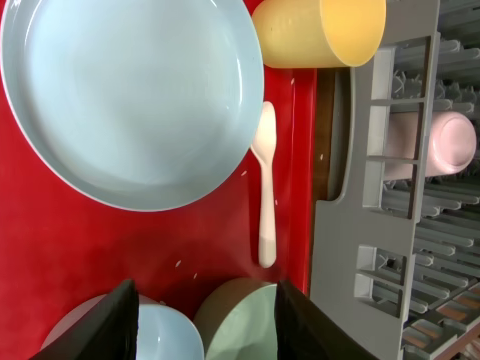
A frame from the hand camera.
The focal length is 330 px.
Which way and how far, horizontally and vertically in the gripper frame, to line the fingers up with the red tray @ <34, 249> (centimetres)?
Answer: left 11.3 centimetres, then down 6.0 centimetres
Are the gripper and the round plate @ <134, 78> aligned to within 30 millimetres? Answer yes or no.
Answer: no
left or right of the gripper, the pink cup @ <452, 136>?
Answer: right
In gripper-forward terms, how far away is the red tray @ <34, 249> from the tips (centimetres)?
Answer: 9.8 centimetres
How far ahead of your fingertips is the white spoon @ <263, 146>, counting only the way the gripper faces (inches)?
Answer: 8.0 inches
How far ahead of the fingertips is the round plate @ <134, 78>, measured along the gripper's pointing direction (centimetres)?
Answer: 16.5 centimetres
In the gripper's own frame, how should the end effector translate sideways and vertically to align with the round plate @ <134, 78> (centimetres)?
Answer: left 5.2 centimetres, then up 3.7 centimetres
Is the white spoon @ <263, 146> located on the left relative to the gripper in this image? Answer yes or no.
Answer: no
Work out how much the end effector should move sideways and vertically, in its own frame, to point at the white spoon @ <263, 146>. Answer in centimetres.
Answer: right 4.8 centimetres, then down 2.7 centimetres
